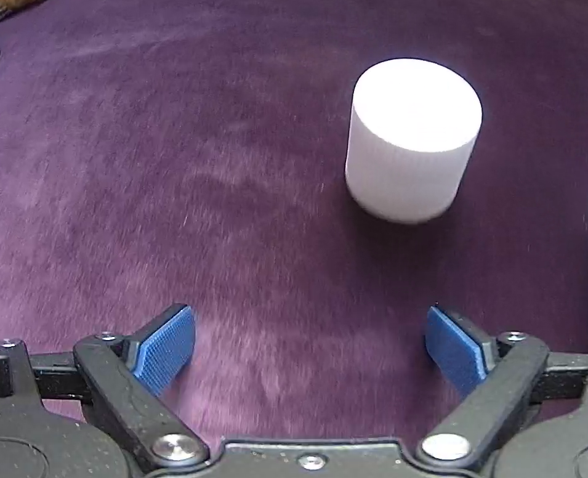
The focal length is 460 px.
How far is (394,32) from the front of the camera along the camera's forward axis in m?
0.240

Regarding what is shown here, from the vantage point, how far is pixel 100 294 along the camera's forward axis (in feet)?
0.531

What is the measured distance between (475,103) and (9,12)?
1.229 ft

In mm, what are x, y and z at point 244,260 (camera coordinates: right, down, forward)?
(-18, 8, 169)

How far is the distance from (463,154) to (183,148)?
119 mm

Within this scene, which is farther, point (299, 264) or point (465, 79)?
point (465, 79)

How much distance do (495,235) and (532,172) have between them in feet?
0.141

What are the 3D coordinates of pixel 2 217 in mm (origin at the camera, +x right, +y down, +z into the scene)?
(-134, -8, 180)

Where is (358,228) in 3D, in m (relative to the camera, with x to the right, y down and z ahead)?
(0.025, -0.004, 0.175)

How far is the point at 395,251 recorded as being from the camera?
0.169 m

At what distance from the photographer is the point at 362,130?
0.502 feet

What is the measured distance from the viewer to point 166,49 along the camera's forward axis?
0.237m

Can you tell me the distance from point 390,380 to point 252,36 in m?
0.195

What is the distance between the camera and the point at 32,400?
2.65 inches

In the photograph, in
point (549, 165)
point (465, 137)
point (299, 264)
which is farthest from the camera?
point (549, 165)

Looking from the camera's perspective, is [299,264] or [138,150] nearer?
[299,264]

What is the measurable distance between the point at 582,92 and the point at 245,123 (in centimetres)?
19.1

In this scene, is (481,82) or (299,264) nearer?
(299,264)

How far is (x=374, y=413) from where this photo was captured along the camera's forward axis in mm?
140

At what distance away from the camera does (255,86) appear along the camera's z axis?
0.217 meters

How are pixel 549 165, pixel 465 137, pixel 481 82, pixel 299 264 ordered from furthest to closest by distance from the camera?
pixel 481 82 > pixel 549 165 > pixel 299 264 > pixel 465 137

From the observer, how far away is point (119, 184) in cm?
18.8
